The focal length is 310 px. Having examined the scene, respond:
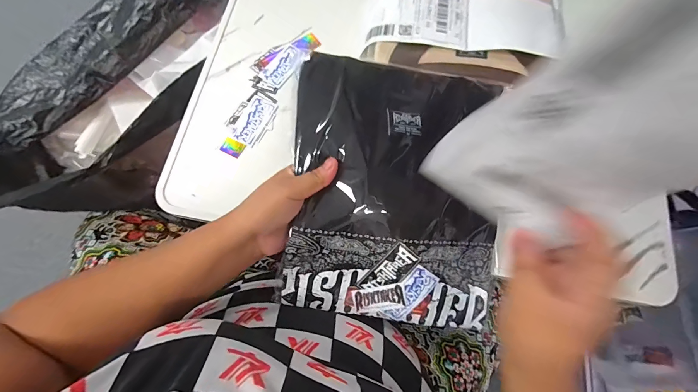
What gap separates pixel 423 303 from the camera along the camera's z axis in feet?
1.039

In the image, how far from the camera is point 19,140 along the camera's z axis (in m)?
0.388

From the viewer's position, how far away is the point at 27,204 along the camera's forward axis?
396 millimetres

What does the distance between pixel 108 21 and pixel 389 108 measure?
435mm

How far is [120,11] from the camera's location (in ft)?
1.421

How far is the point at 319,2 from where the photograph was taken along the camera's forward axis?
0.438 meters

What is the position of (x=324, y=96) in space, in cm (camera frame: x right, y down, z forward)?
(-2.3, -9.4, 28.8)

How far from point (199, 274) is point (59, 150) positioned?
1.271 feet

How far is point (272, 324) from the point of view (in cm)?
29.0

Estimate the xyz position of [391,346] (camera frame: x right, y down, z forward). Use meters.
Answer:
(0.044, 0.157, 0.317)

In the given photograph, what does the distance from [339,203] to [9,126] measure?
1.454 ft

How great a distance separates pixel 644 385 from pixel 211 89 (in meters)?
0.899

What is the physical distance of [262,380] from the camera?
0.610 ft

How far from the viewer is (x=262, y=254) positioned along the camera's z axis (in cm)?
27.9

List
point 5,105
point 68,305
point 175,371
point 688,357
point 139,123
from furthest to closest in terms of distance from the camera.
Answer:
point 688,357, point 5,105, point 139,123, point 68,305, point 175,371

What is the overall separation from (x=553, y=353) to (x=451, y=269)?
0.122 metres

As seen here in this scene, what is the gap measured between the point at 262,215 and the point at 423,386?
24.2cm

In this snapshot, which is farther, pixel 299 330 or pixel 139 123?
pixel 139 123

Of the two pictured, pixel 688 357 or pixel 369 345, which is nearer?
pixel 369 345

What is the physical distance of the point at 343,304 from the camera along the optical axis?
1.032ft

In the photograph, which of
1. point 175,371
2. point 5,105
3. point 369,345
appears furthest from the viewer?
point 5,105

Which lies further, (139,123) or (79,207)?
(79,207)

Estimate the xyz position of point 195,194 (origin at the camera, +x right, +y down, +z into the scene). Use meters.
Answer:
(-0.178, -0.002, 0.354)
